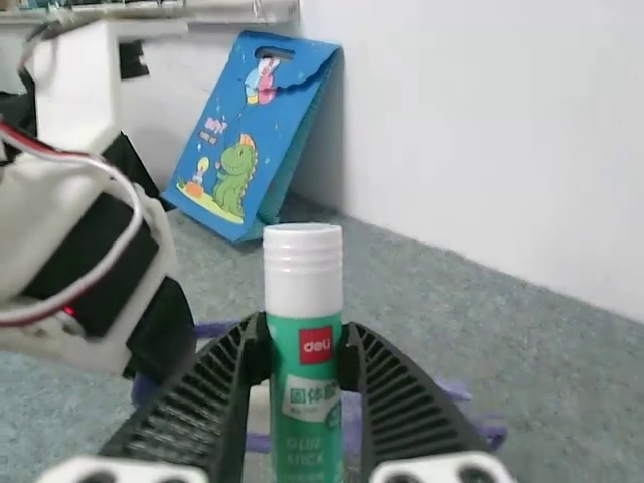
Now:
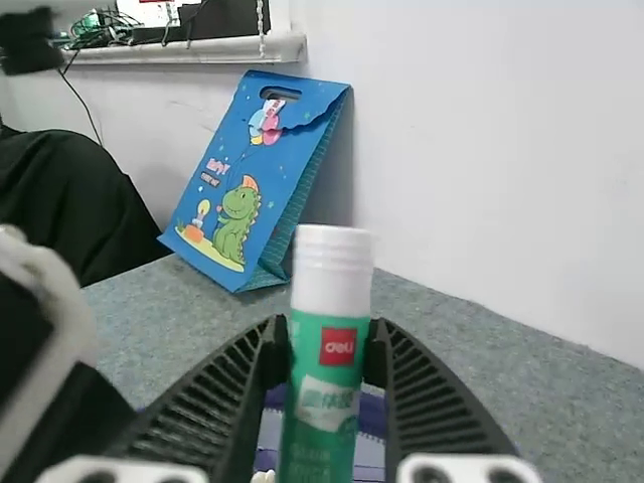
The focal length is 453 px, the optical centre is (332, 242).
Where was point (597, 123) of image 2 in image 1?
[561, 85]
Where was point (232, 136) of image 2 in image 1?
[229, 95]
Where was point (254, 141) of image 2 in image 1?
[249, 100]
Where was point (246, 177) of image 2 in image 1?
[243, 135]
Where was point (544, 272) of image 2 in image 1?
[513, 221]
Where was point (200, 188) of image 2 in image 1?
[199, 146]
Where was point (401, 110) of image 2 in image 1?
[388, 71]
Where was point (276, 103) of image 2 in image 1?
[270, 62]
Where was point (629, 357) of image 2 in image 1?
[583, 295]
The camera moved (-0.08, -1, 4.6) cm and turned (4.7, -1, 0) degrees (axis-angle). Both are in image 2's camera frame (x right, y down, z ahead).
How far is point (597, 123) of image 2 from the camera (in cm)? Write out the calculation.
In image 1: (561, 85)
Lens distortion: small
Without the rotation = (561, 85) rotated by (-4.7, 1, 0) degrees = (565, 124)
Disparity in x = 565 - 597 = -32 px
Pixels from centre = 565 - 332 = 233 px
Depth = (focal length × move right - pixels from centre × move ahead) / disparity = (453 × (-0.08) - 233 × 4.6) / (-32) = (-36.24 - 1071.8) / (-32) = -1108.04 / (-32) = 34.6 cm
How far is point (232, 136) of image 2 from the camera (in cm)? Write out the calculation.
In image 1: (229, 95)
Lens distortion: small
Without the rotation = (229, 95) rotated by (-4.7, 1, 0) degrees = (240, 136)
Disparity in x = 240 - 232 = 8 px, too small to triangulate
Depth ≈ 58.1 cm
